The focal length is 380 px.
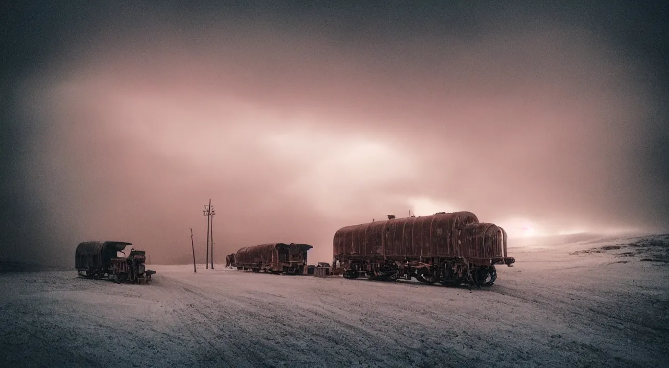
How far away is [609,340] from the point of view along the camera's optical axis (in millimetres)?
10305

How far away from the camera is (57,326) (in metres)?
11.0

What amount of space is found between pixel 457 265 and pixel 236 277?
18398mm

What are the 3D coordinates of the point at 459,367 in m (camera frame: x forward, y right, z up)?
(8.09, 2.67, -3.93)

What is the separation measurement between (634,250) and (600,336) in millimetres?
42503

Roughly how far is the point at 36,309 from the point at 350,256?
22.7 meters

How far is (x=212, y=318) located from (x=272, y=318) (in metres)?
2.01

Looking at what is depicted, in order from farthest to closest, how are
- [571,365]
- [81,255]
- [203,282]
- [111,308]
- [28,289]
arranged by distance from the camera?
[81,255]
[203,282]
[28,289]
[111,308]
[571,365]

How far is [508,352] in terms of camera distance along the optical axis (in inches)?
359

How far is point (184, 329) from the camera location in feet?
36.0

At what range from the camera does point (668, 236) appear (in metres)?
47.2

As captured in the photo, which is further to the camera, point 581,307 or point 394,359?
point 581,307

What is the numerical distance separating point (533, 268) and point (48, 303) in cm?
3895

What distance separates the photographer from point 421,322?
11992 mm

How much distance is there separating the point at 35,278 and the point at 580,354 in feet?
120

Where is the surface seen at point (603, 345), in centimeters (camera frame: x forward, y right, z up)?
(988, 702, -421)

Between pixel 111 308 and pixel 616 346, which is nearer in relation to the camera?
pixel 616 346

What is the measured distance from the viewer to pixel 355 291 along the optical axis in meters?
20.0

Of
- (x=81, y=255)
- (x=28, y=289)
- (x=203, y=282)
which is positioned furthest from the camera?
(x=81, y=255)

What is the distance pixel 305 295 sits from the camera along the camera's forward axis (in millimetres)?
18312

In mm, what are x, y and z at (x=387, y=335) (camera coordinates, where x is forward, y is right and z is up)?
(10328, 1435, -4133)

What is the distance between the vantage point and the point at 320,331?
1073 cm

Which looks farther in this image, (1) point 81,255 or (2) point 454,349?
(1) point 81,255
